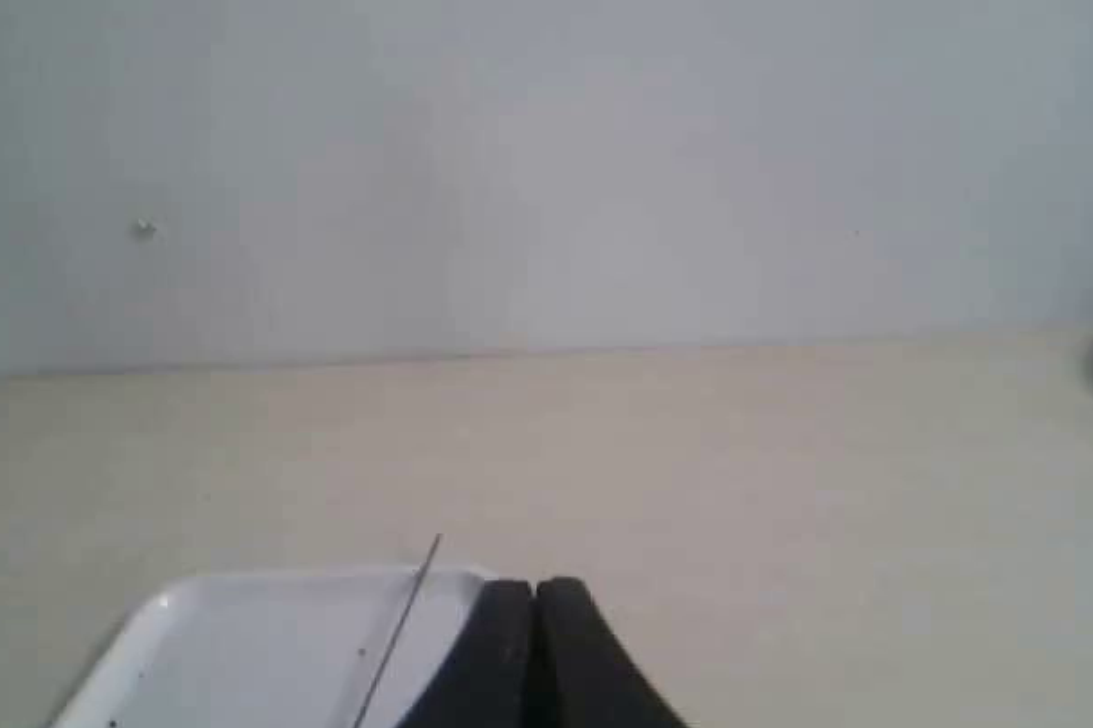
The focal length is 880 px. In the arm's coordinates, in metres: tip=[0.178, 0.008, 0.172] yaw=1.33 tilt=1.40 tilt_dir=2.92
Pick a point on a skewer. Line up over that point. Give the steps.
Skewer: pixel (386, 658)
Where the gripper would land: below the picture
Offset right in the picture ≈ -0.090 m
Offset up in the picture ≈ 0.206 m
Picture right, in the arm's axes = (cos(yaw), sin(yaw)) = (cos(1.33), sin(1.33)) = (0.238, 0.971)
Picture up, in the arm's axes = (-sin(yaw), cos(yaw)) = (-0.971, 0.238)
Move = offset right * picture right + offset up * picture up = -0.090 * (0.238, 0.971) + 0.206 * (-0.971, 0.238) = (-0.221, -0.038) m
New position = tip + move = (0.178, 0.008) + (-0.221, -0.038) = (-0.043, -0.030) m
Distance to move = sqrt((-0.221)^2 + (-0.038)^2) = 0.224 m
Lined up already (within 0.02 m)? 0.224 >= 0.02, so no
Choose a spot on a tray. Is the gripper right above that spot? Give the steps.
Tray: pixel (204, 667)
Where the gripper would land: below the picture
Offset right in the picture ≈ -0.176 m
Offset up in the picture ≈ 0.211 m
Picture right, in the arm's axes = (cos(yaw), sin(yaw)) = (cos(1.33), sin(1.33)) = (0.238, 0.971)
Picture up, in the arm's axes = (-sin(yaw), cos(yaw)) = (-0.971, 0.238)
Move = offset right * picture right + offset up * picture up = -0.176 * (0.238, 0.971) + 0.211 * (-0.971, 0.238) = (-0.247, -0.121) m
New position = tip + move = (0.178, 0.008) + (-0.247, -0.121) = (-0.069, -0.113) m
Distance to move = sqrt((-0.247)^2 + (-0.121)^2) = 0.275 m
Lined up (within 0.02 m)? 0.275 >= 0.02, so no
